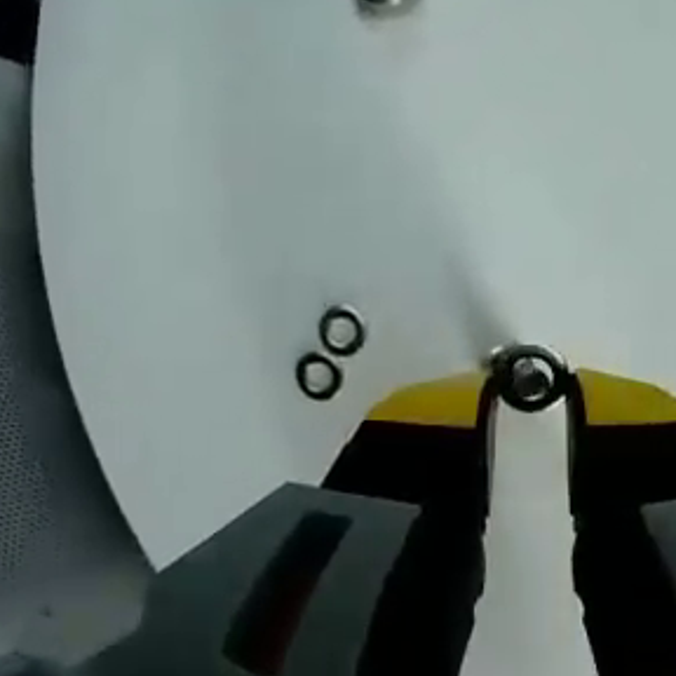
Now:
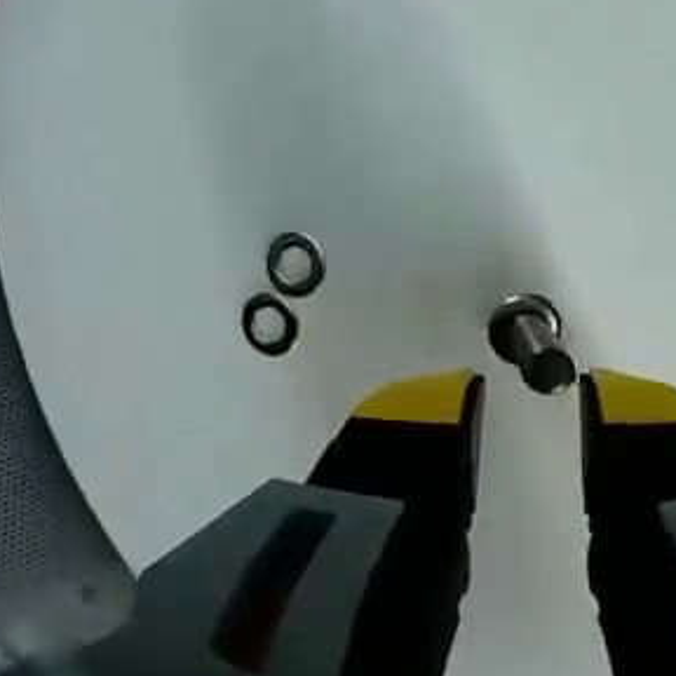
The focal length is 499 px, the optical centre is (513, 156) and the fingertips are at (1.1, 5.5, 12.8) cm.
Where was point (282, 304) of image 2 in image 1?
[330, 361]
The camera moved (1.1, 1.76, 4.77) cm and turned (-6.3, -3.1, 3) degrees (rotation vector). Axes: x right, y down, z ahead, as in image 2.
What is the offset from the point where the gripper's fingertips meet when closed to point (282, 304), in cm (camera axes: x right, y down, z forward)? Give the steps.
Match in image 1: (330, 361)
Lens distortion: significant, but it mostly cancels in the depth
Without the rotation = (330, 361) rotated by (6.3, 3.1, -3) degrees = (375, 304)
Parallax in x = 375 - 282 = 93 px
Pixels from centre = 375 - 513 = -138 px
Depth = (focal length × move right - pixels from centre × move ahead) / parallax = (499 × 1.1 - (-138) × 4.77) / 93 = (548.9 - (-658.26)) / 93 = 1207.16 / 93 = 13.0 cm
Right of the camera ≈ -6.7 cm
Down from the camera ≈ 4.3 cm
From the fingertips = (right, down, depth) - fingertips = (-6.7, 4.3, 13.0) - (1.1, 5.5, 12.8) = (-7.8, -1.2, 0.2) cm
Would closing now pinch that exact spot? no
